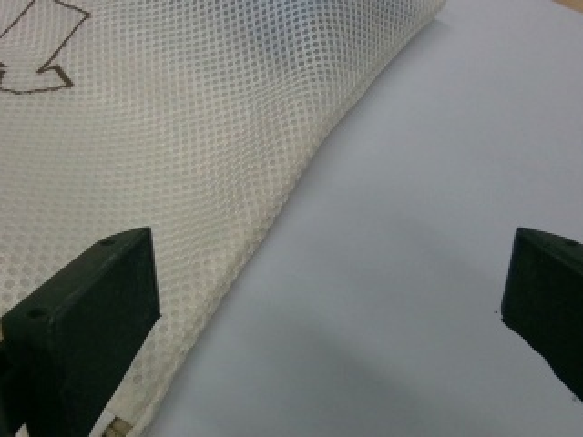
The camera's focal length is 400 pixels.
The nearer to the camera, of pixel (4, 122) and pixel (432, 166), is pixel (4, 122).
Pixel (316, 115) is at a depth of 18.0 cm.
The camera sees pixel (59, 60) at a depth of 18.4 cm.
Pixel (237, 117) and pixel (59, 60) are 8.8 cm apart.
